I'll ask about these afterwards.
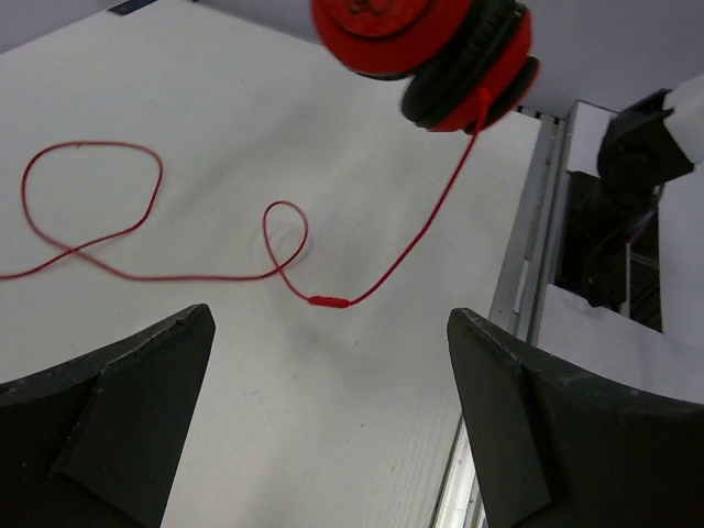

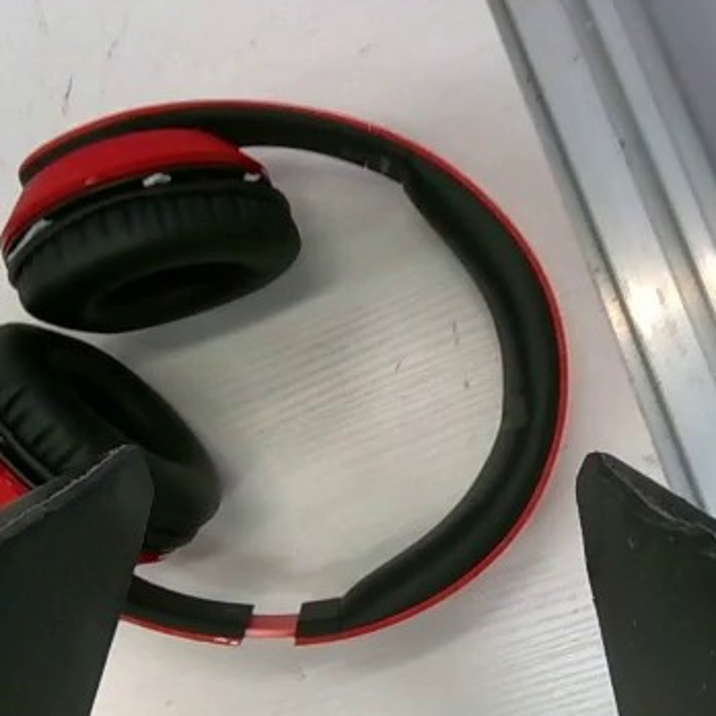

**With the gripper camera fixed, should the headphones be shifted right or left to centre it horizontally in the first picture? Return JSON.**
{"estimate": "left"}

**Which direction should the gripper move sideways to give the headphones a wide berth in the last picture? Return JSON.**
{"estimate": "right"}

